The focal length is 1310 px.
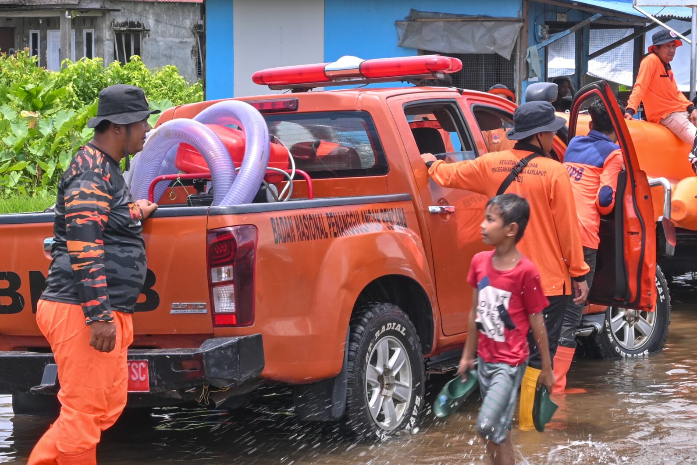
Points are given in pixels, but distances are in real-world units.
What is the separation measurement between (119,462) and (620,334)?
12.9ft

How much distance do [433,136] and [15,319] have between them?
8.92ft

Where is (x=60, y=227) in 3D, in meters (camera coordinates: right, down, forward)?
(-1.27, -0.02, 5.86)

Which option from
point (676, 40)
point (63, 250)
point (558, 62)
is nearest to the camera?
point (63, 250)

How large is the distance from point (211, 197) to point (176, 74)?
2679 centimetres

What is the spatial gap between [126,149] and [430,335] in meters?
2.15

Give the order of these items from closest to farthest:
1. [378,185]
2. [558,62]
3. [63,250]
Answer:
[63,250]
[378,185]
[558,62]

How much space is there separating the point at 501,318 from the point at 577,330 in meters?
2.51

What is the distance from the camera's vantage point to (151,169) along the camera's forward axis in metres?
7.33

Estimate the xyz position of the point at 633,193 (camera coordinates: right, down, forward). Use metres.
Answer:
(1.76, -0.24, 8.03)

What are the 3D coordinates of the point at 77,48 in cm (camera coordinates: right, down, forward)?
(-899, -610, 4402)

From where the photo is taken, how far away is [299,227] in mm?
6218

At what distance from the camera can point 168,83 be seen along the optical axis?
32.0 metres

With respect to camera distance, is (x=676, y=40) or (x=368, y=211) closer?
(x=368, y=211)

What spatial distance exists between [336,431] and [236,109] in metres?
1.78

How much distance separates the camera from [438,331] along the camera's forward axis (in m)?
7.27

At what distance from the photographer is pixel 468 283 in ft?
21.5

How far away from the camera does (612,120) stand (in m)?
7.90

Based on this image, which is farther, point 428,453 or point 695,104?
point 695,104

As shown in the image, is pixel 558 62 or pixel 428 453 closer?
pixel 428 453

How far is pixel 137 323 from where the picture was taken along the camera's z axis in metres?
6.17

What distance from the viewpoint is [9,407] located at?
8.14m

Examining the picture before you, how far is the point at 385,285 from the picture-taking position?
23.1ft
